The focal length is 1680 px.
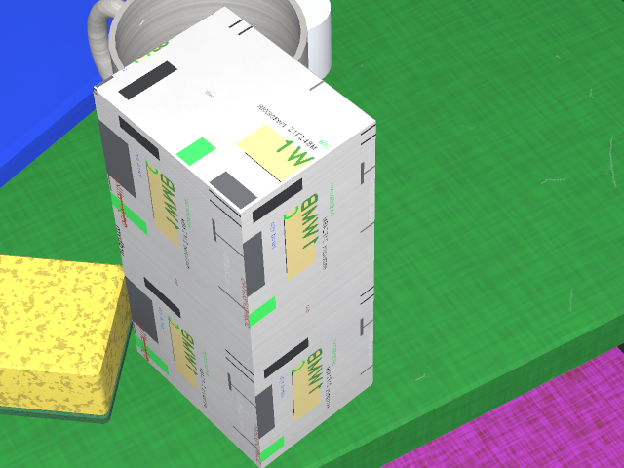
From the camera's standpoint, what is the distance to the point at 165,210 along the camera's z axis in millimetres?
660

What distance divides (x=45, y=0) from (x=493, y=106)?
25.8 cm

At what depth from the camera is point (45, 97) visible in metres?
0.887

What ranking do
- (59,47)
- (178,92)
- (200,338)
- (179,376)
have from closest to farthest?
(178,92) → (200,338) → (179,376) → (59,47)

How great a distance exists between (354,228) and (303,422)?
0.112 m

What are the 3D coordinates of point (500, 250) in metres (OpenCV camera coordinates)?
(0.092, 0.008, 0.818)

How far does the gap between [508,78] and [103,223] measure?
23.0 centimetres

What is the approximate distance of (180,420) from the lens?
758mm

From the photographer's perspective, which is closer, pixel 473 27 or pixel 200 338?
pixel 200 338

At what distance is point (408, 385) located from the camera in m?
0.768

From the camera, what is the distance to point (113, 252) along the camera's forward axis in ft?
2.697

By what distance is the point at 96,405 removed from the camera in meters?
0.745

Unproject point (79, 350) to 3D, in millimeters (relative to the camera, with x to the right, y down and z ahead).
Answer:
(-102, 51, 734)

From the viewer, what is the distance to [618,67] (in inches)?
35.29

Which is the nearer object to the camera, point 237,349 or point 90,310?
point 237,349

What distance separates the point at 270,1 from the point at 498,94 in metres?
0.153

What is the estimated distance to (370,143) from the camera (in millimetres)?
642

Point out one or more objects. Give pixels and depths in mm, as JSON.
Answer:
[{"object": "box", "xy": [244, 229], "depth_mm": 615}]
